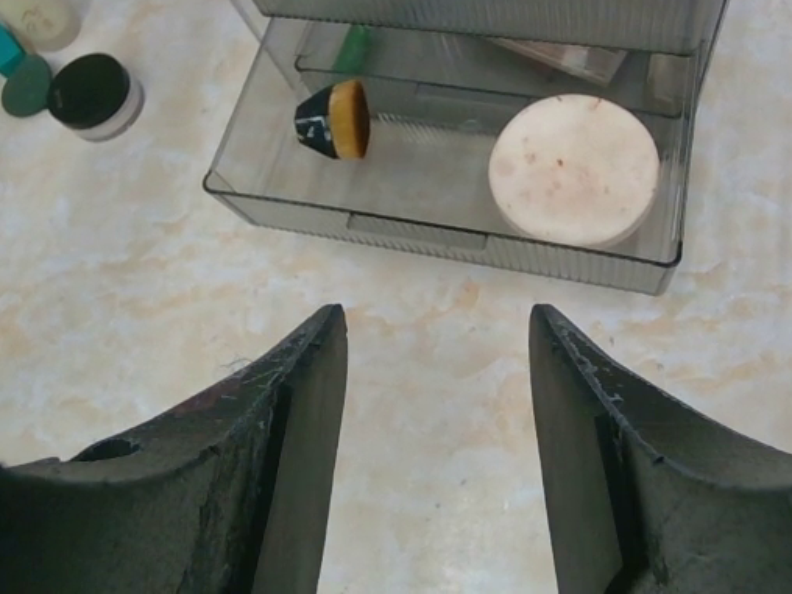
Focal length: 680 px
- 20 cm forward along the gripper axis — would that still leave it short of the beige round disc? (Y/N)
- N
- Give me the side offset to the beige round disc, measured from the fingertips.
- It's 6.6 cm to the right.
